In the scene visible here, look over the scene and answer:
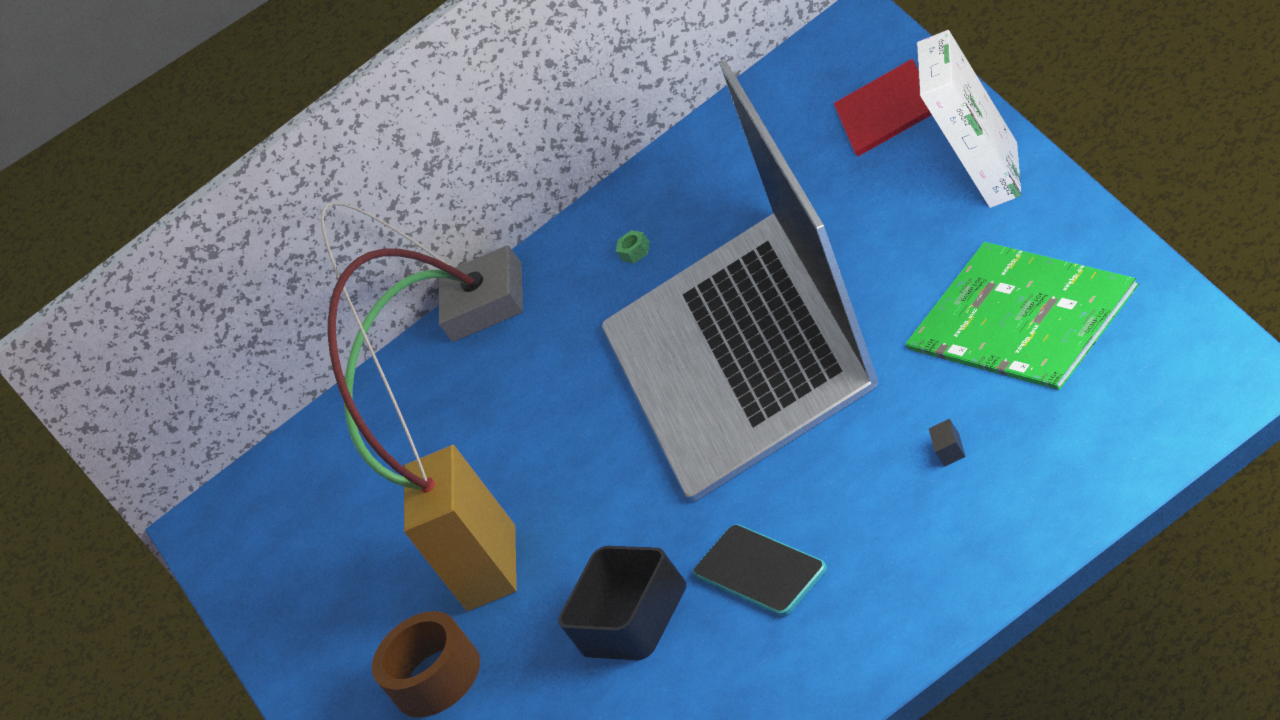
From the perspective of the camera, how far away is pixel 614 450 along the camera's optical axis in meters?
4.78

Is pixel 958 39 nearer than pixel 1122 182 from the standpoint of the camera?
No

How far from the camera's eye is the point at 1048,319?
456.5 cm

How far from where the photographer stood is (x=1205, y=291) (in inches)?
176.91

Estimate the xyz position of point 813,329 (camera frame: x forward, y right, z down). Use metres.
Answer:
(4.731, 0.184, -0.032)

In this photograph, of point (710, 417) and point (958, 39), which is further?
point (958, 39)

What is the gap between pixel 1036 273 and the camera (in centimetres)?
462.3

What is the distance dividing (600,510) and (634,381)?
17.2 cm

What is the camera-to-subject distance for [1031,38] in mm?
6153

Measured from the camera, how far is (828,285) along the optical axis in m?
4.63

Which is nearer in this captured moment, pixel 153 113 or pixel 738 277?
pixel 738 277

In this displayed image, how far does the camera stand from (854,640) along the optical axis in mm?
4396

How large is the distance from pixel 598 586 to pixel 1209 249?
1.38m

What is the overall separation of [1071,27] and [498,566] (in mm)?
1766

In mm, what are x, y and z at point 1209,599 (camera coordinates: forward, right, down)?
(5262, 670, 282)

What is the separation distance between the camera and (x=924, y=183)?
15.843 feet

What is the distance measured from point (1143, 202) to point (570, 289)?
3.577ft
